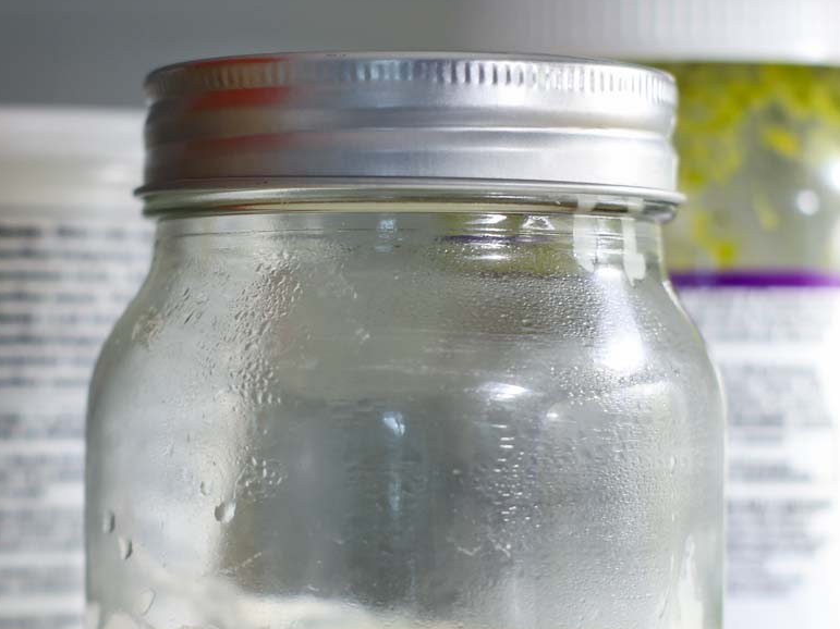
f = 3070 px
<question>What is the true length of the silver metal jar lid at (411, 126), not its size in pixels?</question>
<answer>6.9 cm</answer>
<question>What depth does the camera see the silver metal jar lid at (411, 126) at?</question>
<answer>40.2 cm</answer>
